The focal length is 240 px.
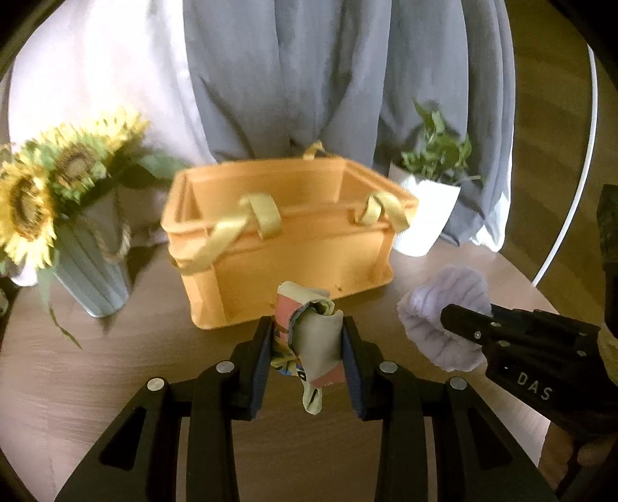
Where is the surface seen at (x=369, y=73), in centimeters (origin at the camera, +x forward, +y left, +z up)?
(27.9, -10.1, 30.0)

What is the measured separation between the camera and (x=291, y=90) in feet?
1.015

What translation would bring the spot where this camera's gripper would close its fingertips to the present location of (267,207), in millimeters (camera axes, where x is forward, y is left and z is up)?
(64, 32, 81)

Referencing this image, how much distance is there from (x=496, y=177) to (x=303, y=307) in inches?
21.31

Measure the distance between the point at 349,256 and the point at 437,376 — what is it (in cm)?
18.8

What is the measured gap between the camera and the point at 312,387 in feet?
0.365

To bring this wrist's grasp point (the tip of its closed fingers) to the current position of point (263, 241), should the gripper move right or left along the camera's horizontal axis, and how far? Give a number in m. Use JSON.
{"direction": "left", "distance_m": 0.038}

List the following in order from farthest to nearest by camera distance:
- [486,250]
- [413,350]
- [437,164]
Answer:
1. [486,250]
2. [437,164]
3. [413,350]

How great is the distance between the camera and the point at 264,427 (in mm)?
182

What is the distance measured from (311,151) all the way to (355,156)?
0.092 m

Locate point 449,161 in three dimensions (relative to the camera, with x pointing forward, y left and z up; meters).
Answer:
(0.322, -0.241, 0.170)

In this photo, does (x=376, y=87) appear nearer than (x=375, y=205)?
No

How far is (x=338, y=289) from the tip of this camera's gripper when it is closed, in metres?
0.192

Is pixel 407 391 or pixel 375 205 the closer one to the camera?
pixel 407 391

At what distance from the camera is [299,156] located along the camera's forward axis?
0.410 metres

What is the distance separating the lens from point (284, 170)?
0.356 metres

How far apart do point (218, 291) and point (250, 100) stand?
0.936 feet

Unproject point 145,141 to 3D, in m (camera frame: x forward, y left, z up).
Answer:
(0.272, 0.250, 0.189)

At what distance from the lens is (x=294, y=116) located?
1.149 ft

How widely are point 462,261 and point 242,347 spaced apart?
0.498m

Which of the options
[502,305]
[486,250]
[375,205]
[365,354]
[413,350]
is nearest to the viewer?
[365,354]

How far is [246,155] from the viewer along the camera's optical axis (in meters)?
0.400

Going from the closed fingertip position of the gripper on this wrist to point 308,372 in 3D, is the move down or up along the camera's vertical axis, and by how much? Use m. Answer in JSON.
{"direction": "down", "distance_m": 0.019}

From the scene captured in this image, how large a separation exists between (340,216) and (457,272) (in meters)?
0.126

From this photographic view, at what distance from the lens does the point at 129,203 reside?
314mm

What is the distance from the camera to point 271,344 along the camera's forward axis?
4.31 inches

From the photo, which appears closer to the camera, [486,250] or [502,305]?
[502,305]
